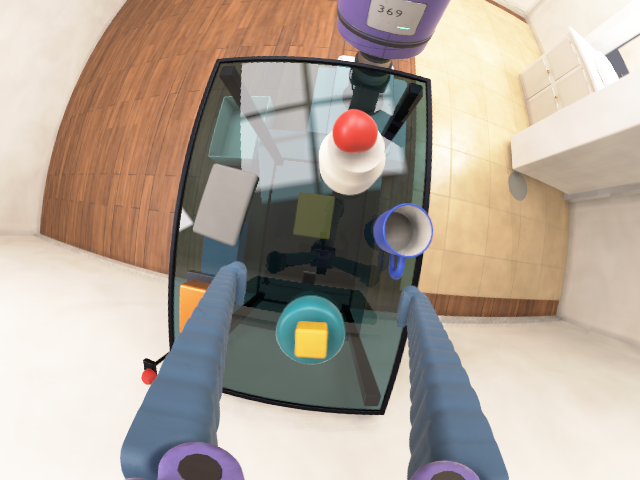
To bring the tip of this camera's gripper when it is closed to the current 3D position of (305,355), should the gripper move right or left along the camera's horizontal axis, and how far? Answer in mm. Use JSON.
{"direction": "left", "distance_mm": 24}

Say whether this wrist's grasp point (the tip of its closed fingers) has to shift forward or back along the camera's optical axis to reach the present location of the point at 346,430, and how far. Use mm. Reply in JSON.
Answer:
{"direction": "forward", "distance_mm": 86}

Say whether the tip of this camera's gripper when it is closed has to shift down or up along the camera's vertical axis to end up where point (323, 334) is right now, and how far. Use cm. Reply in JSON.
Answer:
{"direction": "down", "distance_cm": 6.2}

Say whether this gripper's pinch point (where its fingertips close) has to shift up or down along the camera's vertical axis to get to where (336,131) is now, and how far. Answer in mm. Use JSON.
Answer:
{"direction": "up", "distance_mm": 191}

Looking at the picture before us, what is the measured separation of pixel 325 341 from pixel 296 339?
0.040 m

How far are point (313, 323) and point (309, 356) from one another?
5.0 cm

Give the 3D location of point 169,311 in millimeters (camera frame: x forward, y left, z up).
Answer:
(402, 296, -140)

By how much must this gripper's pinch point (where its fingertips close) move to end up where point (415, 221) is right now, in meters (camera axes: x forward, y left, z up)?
(0.076, -0.150, 0.096)

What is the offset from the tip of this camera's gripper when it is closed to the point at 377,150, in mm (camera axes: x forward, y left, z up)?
(5, -72, 184)

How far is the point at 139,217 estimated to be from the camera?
1.273m

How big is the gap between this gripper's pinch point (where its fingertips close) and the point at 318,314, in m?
0.074

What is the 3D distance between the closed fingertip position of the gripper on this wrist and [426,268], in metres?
1.115

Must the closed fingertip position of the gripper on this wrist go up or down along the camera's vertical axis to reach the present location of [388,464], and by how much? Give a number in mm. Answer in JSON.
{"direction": "down", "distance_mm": 324}

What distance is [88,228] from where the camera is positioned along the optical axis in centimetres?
128.3

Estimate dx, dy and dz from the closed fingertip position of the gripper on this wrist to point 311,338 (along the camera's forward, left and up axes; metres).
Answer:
(0.019, 0.015, -0.068)

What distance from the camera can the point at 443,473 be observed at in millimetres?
32

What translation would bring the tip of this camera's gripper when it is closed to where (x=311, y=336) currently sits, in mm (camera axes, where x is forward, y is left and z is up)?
(19, 15, -65)

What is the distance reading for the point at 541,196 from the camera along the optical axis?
122.5 cm

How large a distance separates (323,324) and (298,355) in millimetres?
58

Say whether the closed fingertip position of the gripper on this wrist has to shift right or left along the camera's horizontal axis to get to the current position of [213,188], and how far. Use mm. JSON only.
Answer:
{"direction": "left", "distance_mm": 190}
